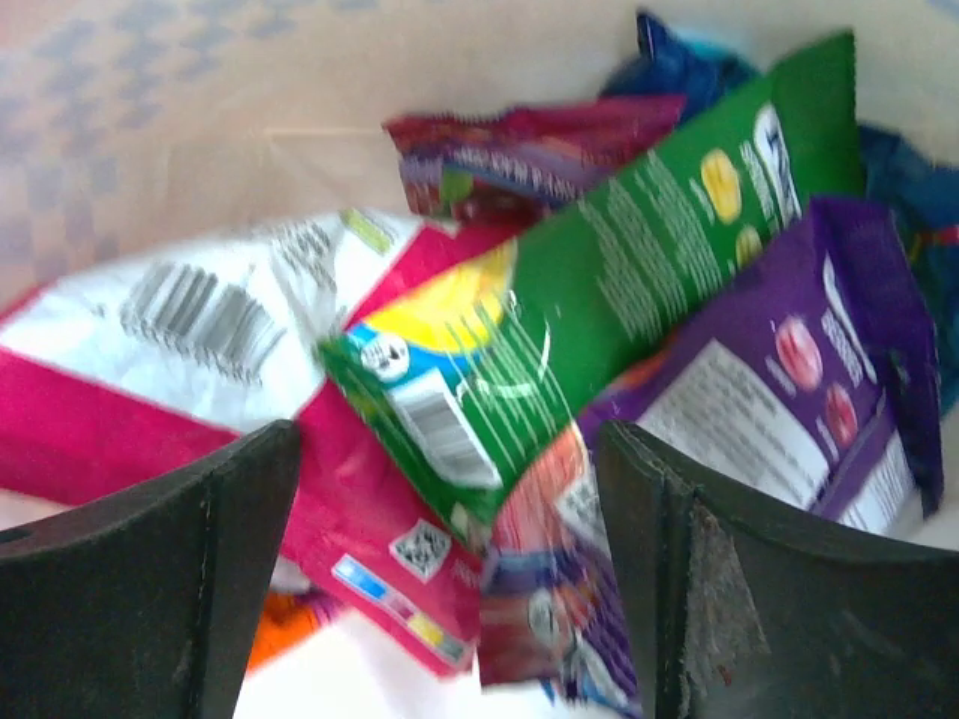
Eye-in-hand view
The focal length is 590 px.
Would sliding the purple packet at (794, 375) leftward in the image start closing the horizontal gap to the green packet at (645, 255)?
yes
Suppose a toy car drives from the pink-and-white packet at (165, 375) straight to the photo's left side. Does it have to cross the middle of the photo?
no
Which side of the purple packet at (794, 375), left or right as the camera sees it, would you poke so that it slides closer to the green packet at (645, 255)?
right
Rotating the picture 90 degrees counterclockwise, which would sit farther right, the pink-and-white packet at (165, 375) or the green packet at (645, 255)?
the pink-and-white packet
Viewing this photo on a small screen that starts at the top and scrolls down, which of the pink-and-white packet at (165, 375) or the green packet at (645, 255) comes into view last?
the pink-and-white packet
